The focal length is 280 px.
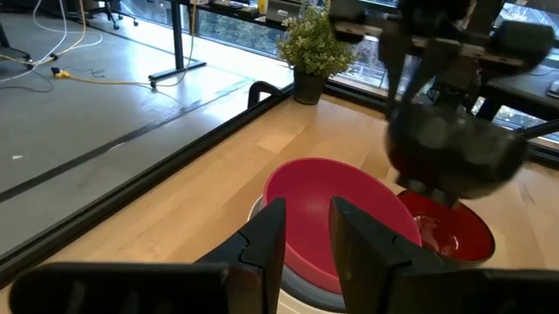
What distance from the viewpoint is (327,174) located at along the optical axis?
31.1 cm

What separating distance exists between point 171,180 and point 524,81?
1.11 meters

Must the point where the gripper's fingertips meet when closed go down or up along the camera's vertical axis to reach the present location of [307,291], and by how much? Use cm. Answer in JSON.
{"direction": "down", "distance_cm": 8.6}

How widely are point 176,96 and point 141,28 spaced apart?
2060 mm

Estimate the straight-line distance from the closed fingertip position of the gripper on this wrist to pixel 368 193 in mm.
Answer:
210

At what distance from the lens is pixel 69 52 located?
9.287ft

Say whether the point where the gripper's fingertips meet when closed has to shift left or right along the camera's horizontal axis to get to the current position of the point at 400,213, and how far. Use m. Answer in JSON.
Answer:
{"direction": "right", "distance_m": 0.107}

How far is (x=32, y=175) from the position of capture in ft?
4.77

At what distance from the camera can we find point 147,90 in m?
2.44

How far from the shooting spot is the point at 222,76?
2.94 metres

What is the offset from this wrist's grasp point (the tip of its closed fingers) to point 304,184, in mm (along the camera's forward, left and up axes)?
(194, -14, -7)

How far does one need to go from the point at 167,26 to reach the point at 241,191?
161.17 inches

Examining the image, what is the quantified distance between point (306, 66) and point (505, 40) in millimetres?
412

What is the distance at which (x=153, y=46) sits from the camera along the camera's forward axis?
332.4 centimetres

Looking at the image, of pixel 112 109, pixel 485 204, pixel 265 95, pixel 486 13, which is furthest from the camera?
pixel 112 109

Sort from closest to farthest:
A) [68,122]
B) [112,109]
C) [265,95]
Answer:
[265,95] < [68,122] < [112,109]

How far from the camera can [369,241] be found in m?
0.07

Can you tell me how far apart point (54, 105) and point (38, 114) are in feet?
0.49

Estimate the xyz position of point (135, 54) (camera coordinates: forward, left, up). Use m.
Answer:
(3.079, 1.607, 1.161)

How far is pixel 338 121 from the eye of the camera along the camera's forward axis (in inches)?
25.43

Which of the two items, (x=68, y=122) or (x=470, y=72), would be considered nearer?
(x=470, y=72)

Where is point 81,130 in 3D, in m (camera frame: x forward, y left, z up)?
(1.831, 1.312, 0.194)

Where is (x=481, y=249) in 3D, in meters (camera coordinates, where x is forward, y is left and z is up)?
(0.311, -0.222, -0.100)

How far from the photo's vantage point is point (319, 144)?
21.83 inches

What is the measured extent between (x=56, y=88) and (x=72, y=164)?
1085 millimetres

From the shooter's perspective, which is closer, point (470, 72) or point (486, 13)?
point (486, 13)
